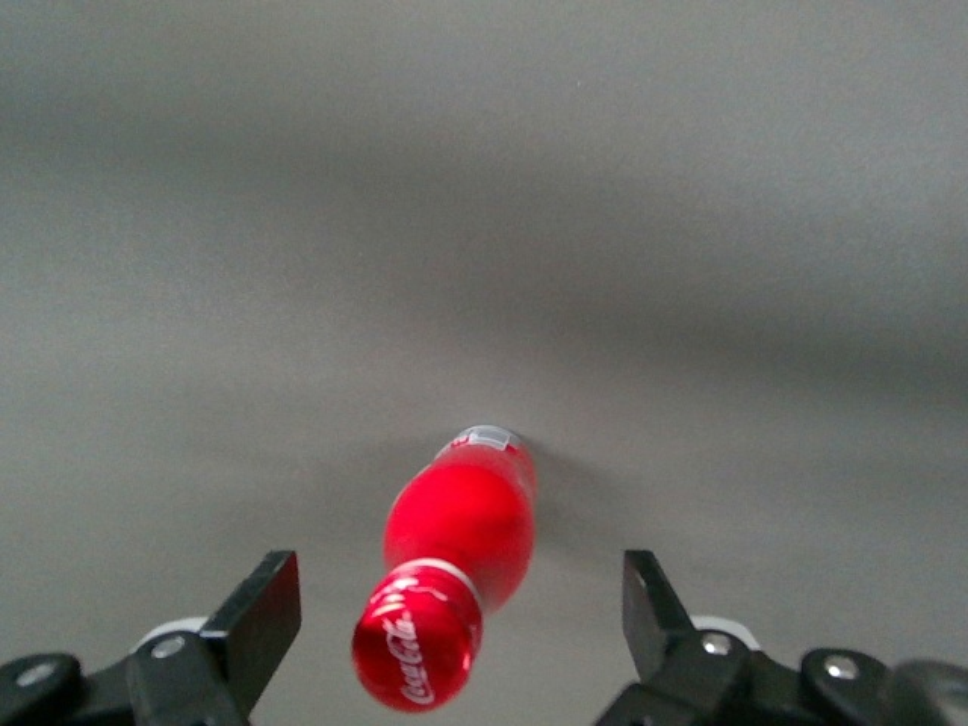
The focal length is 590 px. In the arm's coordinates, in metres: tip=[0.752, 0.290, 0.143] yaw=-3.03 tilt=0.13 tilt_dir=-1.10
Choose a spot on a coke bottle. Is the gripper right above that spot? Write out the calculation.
Coke bottle: pixel (454, 531)
Spot straight below the gripper: (454, 564)
Error right in the image ~ 0.000 m
Error up in the image ~ 0.007 m
Image right, in the arm's axes = (cos(yaw), sin(yaw)) = (cos(-3.03), sin(-3.03)) = (-0.994, -0.111)
Image up, in the arm's axes = (-sin(yaw), cos(yaw)) = (0.111, -0.994)
Move = error right * image right + error up * image up = 0.000 * (-0.994, -0.111) + 0.007 * (0.111, -0.994) = (0.001, -0.007) m
Goal = tip + move = (0.752, 0.290) + (0.001, -0.007) = (0.753, 0.283) m
Distance to move = sqrt(0.001**2 + (-0.007)**2) = 0.007 m
Lined up (within 0.02 m)? 0.007 < 0.02, so yes
